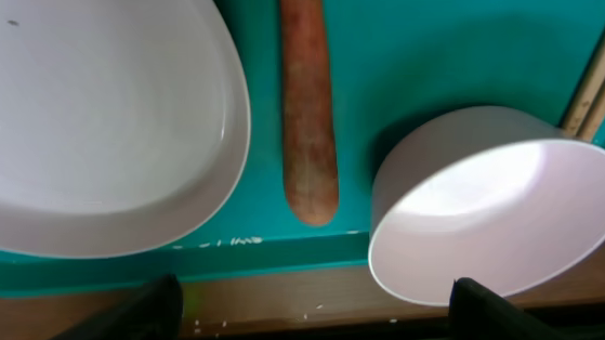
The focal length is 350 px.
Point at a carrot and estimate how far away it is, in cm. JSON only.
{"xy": [310, 165], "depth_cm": 15.5}
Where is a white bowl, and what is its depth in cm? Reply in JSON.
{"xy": [502, 194], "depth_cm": 21.3}
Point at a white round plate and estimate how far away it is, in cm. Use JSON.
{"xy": [110, 115], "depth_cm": 15.6}
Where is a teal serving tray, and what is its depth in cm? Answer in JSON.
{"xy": [451, 40], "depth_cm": 15.1}
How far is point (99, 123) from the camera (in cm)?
15.8
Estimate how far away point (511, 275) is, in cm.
20.8
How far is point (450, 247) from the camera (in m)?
0.219
